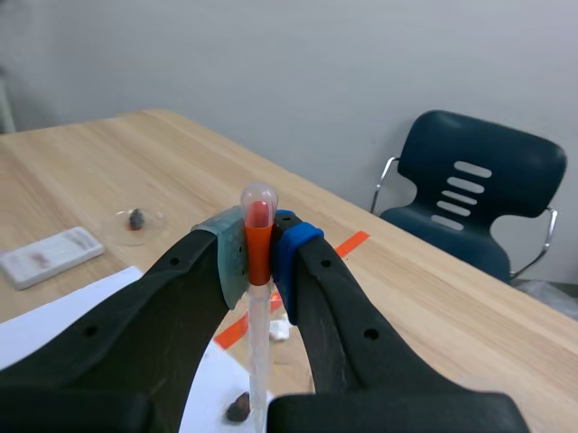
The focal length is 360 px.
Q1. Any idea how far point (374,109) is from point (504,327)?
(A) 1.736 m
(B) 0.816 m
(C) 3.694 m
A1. (B) 0.816 m

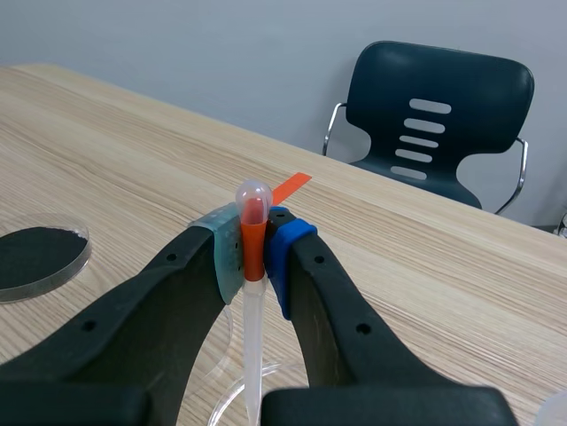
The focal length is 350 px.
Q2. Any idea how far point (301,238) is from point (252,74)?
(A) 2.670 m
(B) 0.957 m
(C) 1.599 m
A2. (B) 0.957 m

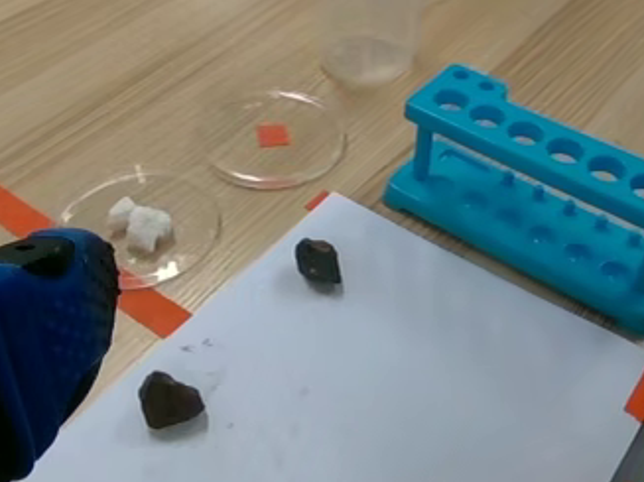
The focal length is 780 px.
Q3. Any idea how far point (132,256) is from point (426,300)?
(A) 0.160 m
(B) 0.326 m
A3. (A) 0.160 m

